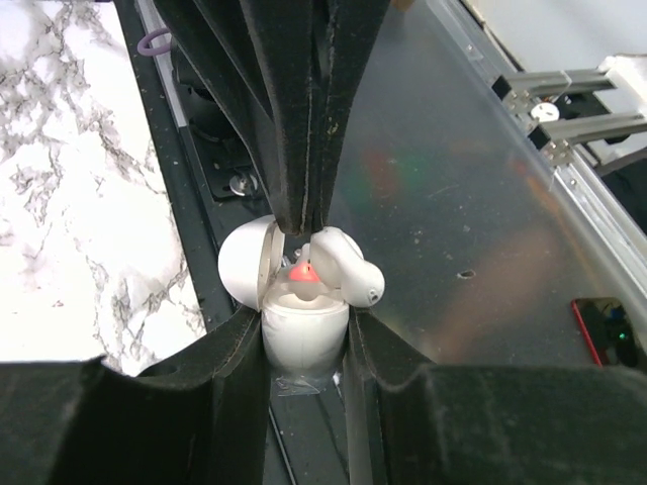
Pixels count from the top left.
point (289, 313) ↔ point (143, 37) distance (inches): 19.6
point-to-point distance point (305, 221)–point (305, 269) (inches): 0.9
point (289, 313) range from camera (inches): 3.9
